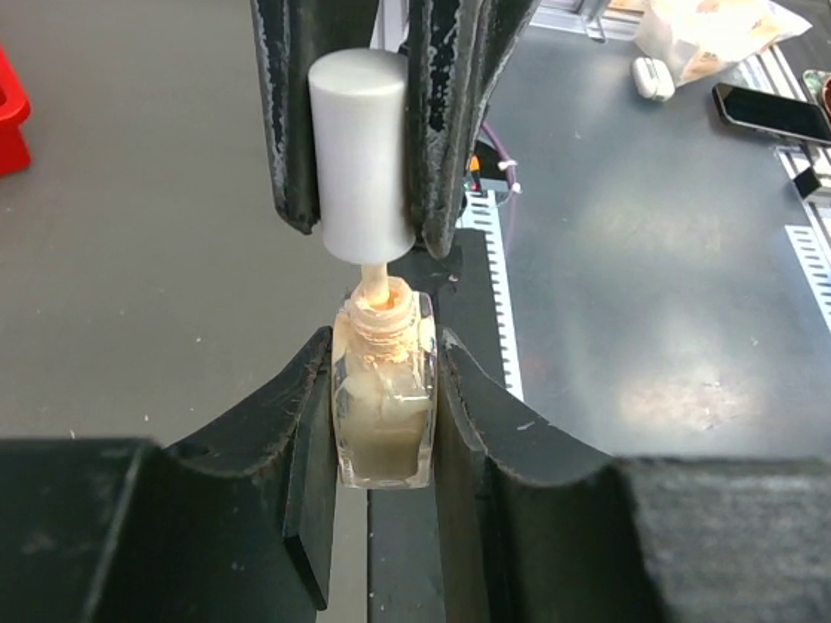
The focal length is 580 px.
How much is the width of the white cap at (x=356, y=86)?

0.5 inches

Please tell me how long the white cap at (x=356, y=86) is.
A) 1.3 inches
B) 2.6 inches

A) 1.3 inches

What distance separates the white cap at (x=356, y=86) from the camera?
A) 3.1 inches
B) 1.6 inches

A) 3.1 inches

